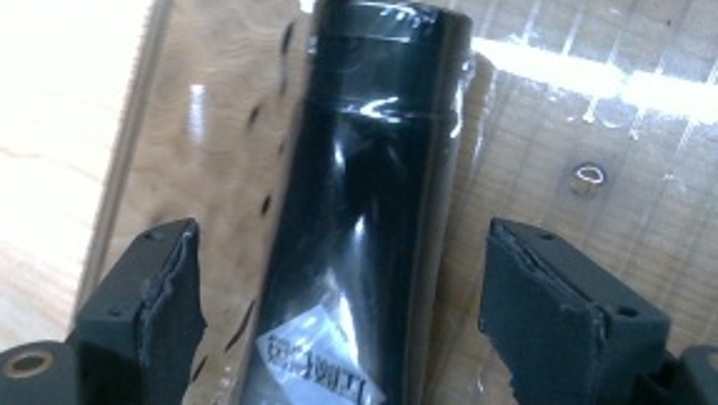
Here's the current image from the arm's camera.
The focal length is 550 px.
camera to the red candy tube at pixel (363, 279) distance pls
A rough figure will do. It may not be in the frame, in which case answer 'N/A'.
N/A

